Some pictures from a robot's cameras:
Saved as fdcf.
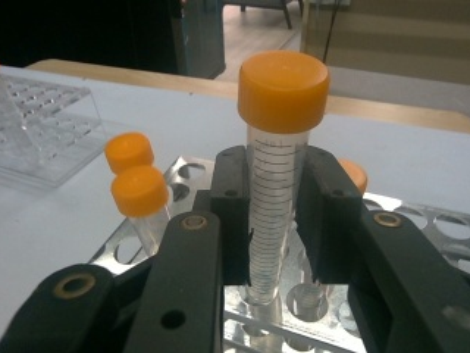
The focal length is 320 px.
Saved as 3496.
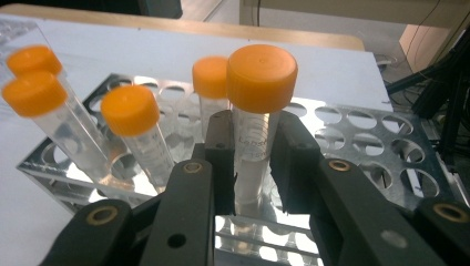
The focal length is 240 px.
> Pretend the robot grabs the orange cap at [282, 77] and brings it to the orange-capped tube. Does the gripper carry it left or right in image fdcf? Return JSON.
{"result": "left"}
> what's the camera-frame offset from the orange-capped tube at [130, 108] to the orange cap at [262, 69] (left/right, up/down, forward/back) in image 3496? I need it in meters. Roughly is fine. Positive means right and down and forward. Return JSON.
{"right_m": 0.05, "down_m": -0.01, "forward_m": -0.03}
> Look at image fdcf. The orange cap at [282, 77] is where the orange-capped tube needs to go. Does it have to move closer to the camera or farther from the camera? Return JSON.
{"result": "closer"}
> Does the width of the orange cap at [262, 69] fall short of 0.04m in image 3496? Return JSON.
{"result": true}
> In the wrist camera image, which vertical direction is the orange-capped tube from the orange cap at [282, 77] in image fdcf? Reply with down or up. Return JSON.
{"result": "down"}
